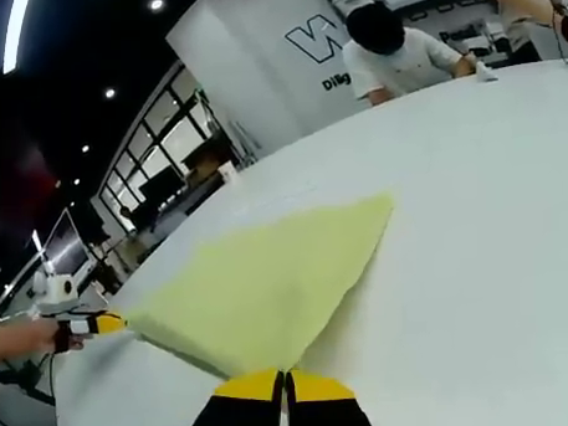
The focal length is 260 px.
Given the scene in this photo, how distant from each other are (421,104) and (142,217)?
2954 millimetres

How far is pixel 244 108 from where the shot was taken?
2.589 metres

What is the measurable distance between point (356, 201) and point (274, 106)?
2.435 m

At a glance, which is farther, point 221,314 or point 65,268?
point 65,268

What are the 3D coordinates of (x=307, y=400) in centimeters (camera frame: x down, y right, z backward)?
(6.4, 0.9, -7.3)

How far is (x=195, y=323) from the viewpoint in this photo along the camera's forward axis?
0.253 metres

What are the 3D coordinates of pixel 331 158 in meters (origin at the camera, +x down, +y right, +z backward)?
(-0.122, 0.103, -0.567)

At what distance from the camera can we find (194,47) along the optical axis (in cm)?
234.5

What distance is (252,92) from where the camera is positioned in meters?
2.477

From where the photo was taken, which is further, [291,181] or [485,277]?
[291,181]

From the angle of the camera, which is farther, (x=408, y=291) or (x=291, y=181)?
(x=291, y=181)

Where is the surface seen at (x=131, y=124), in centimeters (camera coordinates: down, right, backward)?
(-174.4, -277.3, -411.1)

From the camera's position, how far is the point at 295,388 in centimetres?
8.2

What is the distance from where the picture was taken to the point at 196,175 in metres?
2.535

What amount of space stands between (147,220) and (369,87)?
8.763ft

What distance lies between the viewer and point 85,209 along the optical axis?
226.7 cm

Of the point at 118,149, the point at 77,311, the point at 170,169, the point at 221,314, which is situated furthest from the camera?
the point at 118,149

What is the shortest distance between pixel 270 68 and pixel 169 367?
275.1 centimetres

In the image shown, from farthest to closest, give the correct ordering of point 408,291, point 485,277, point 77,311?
point 77,311 → point 408,291 → point 485,277

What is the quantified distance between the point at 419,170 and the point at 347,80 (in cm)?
240.0

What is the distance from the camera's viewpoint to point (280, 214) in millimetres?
443

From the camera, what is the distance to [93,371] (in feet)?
1.083

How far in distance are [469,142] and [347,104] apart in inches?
94.15
